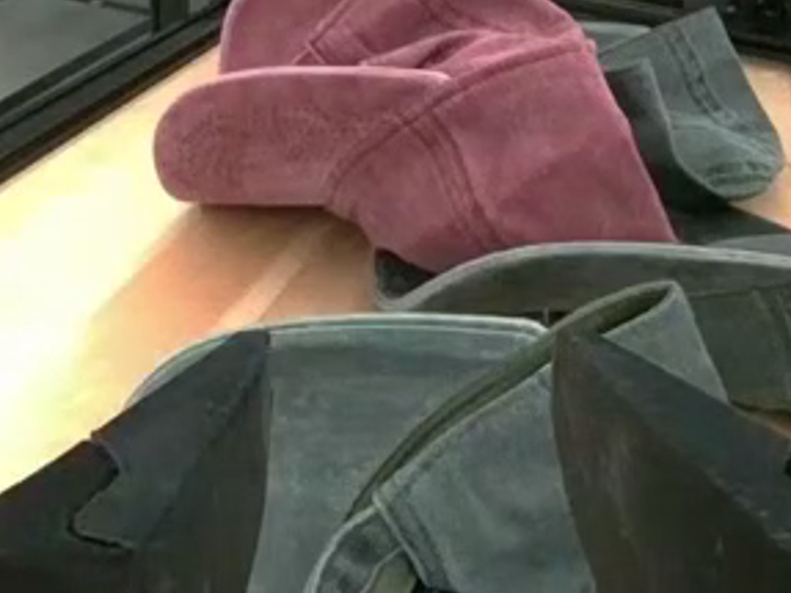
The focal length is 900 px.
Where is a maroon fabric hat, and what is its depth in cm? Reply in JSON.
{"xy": [406, 108], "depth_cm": 35.3}
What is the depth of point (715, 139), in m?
0.47
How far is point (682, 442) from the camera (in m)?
0.08
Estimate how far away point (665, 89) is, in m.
0.53
